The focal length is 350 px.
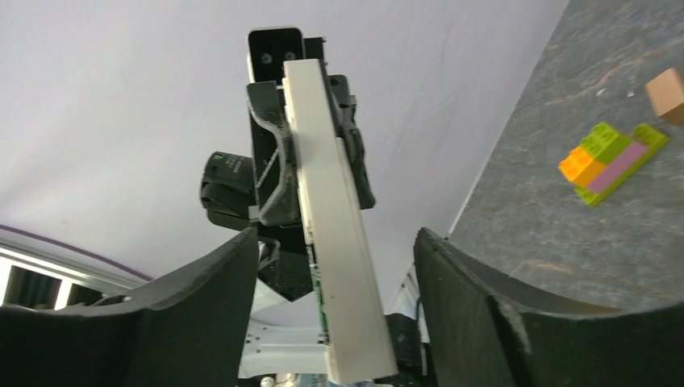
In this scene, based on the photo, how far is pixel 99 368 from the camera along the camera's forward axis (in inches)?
2.13

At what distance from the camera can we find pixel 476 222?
0.609m

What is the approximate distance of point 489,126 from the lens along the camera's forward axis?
0.711 meters

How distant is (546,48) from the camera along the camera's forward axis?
0.599 m

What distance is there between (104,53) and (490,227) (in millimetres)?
749

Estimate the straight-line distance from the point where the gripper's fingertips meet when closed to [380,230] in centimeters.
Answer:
62.0

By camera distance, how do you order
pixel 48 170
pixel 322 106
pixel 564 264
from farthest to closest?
pixel 48 170 > pixel 564 264 > pixel 322 106

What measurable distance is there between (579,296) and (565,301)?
0.371 metres

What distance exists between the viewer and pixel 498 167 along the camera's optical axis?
60.8 cm

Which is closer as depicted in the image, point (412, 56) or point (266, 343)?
point (266, 343)

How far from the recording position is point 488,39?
0.669 m

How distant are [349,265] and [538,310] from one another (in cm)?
7.7

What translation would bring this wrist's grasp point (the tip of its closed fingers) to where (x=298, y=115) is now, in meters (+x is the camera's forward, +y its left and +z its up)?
(0.015, 0.018, 0.054)

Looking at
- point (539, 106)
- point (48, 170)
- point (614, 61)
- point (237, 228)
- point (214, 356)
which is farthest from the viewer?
point (48, 170)

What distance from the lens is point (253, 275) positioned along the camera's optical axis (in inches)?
5.25

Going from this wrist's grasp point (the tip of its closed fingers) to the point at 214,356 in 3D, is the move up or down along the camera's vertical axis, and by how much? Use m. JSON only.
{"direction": "down", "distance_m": 0.027}

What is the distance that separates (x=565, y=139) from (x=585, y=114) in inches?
1.49

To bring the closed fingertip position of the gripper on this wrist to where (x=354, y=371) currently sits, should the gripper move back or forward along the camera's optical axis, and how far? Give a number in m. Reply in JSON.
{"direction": "back", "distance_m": 0.032}

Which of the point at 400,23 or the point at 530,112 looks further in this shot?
the point at 400,23

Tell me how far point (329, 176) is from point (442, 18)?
24.91 inches

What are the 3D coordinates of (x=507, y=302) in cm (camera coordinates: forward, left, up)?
(7.1, -3.4, -2.2)

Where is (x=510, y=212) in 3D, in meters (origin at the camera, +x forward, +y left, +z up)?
(0.530, -0.261, -0.027)

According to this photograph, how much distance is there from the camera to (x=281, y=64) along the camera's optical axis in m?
0.267

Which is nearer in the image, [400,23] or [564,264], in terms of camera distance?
[564,264]

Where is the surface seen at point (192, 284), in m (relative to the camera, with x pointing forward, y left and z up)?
(0.086, 0.037, -0.022)

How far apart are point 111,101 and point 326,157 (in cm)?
68.2

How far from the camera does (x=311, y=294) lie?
77.7 cm
